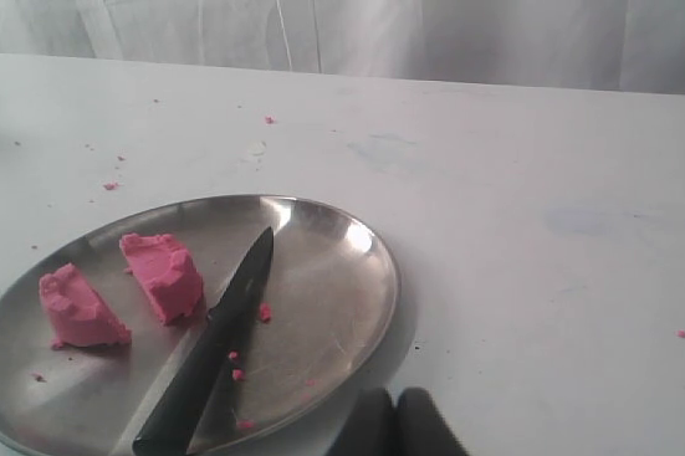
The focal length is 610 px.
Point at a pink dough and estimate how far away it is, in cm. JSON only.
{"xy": [82, 319], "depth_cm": 37.2}
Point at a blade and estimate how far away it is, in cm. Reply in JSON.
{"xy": [245, 286], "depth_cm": 41.5}
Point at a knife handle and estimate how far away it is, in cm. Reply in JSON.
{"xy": [163, 440], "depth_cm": 29.4}
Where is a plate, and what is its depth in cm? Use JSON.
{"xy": [331, 295], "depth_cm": 41.7}
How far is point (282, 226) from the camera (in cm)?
49.0
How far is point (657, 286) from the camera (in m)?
0.42
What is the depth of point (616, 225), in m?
0.48
